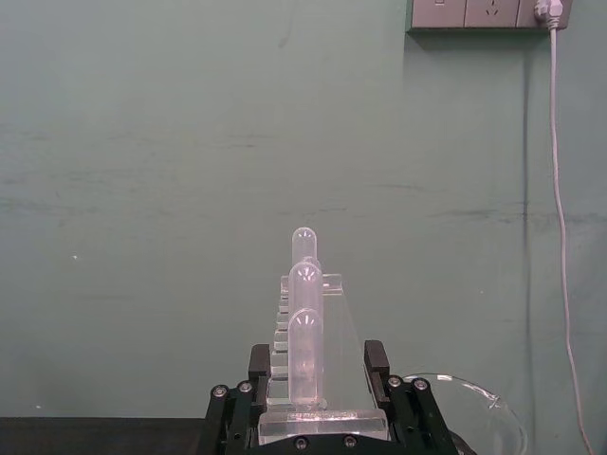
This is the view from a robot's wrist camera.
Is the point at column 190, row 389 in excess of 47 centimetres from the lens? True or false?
true
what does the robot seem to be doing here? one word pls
Grasping
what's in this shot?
A black gripper is in front of a clear rack holding upturned clear tubes, with a greenish-grey wall behind and a pale cord hanging on the right.
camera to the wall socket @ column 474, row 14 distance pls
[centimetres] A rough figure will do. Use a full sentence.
The depth at the wall socket @ column 474, row 14 is 60 centimetres.
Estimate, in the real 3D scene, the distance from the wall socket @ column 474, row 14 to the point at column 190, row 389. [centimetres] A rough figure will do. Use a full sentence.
The straight-line distance between the wall socket @ column 474, row 14 and the point at column 190, row 389 is 91 centimetres.
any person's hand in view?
No, there's no hand in view.
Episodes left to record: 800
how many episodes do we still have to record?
There are 800 episodes left to record.
